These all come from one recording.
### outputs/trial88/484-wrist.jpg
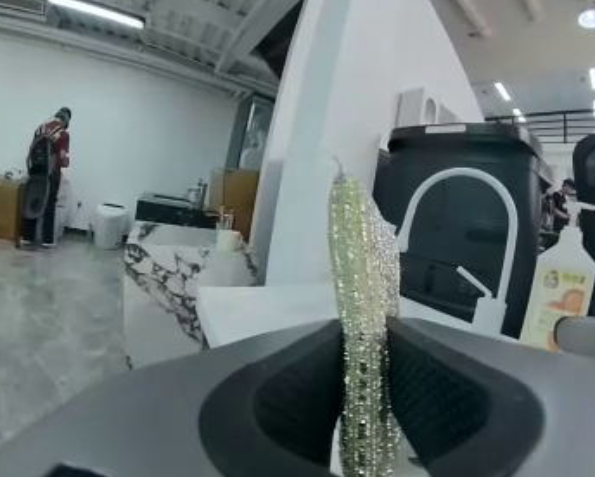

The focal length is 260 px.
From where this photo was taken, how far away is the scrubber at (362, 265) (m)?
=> 0.10
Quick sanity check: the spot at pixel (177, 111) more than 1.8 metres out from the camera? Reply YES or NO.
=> YES
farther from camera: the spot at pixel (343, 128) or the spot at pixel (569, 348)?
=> spot at pixel (343, 128)
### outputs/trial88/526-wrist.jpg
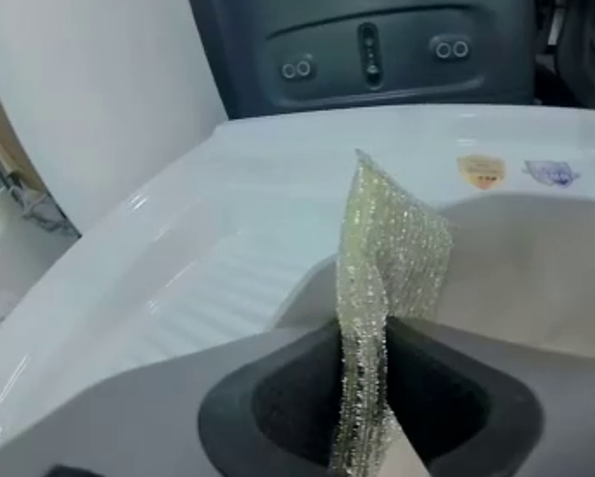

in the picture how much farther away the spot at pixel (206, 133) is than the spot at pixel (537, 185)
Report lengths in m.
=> 0.24
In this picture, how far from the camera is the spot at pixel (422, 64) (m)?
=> 0.28
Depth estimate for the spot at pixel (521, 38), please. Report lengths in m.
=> 0.21
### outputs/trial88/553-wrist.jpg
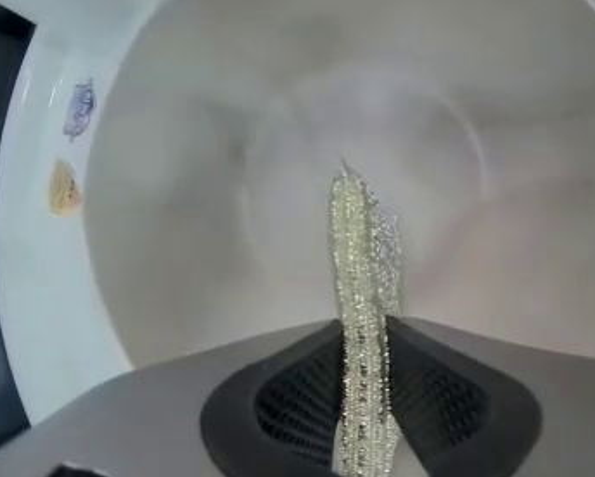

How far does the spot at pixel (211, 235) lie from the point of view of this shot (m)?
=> 0.20
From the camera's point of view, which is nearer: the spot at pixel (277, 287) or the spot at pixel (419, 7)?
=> spot at pixel (419, 7)
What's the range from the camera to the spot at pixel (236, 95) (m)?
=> 0.18
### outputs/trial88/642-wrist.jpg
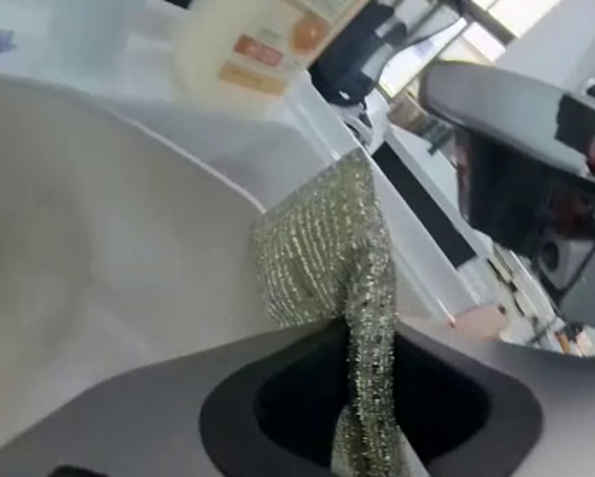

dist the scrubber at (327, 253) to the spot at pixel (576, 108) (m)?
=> 0.12
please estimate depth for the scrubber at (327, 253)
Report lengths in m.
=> 0.11
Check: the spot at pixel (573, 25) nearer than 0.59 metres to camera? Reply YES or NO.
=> NO
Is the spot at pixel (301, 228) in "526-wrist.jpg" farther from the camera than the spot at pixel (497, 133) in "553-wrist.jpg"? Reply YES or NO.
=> YES
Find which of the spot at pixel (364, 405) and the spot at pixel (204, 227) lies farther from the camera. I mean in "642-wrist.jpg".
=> spot at pixel (204, 227)
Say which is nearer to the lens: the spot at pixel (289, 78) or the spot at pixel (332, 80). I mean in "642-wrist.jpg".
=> spot at pixel (289, 78)
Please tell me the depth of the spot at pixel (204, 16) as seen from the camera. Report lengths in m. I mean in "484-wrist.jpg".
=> 2.06
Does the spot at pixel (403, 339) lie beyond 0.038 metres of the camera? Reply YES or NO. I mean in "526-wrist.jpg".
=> YES
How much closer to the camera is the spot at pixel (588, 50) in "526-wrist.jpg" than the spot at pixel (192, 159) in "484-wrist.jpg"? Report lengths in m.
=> 3.32
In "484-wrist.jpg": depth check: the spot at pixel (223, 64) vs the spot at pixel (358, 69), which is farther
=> spot at pixel (223, 64)
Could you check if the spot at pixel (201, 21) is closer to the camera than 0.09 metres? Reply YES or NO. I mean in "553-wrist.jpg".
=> NO
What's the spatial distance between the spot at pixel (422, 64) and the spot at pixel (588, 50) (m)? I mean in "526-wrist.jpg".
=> 0.33
